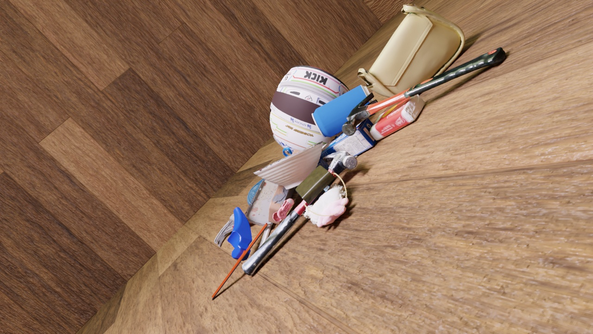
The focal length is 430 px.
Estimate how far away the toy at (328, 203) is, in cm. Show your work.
Endpoints: (311, 222), (346, 193)
Real size ≈ 8.4 cm
Size in pixels = √((346 − 311)² + (222 − 193)²) = 45 px
Depth = focal length × real size ÷ size in pixels = 430 × 8.4 ÷ 45 = 80.3 cm
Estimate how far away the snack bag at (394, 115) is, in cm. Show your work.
Endpoints: (369, 132), (424, 102)
Real size ≈ 13.7 cm
Size in pixels = √((424 − 369)² + (132 − 102)²) = 63 px
Depth = focal length × real size ÷ size in pixels = 430 × 13.7 ÷ 63 = 93.5 cm
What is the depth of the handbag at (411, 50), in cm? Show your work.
Endpoints: (440, 15), (383, 96)
Real size ≈ 23.5 cm
Size in pixels = √((440 − 383)² + (96 − 15)²) = 99 px
Depth = focal length × real size ÷ size in pixels = 430 × 23.5 ÷ 99 = 102.1 cm
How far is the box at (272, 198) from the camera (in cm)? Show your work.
Endpoints: (267, 178), (250, 222)
Real size ≈ 12.2 cm
Size in pixels = √((267 − 250)² + (222 − 178)²) = 47 px
Depth = focal length × real size ÷ size in pixels = 430 × 12.2 ÷ 47 = 111.6 cm
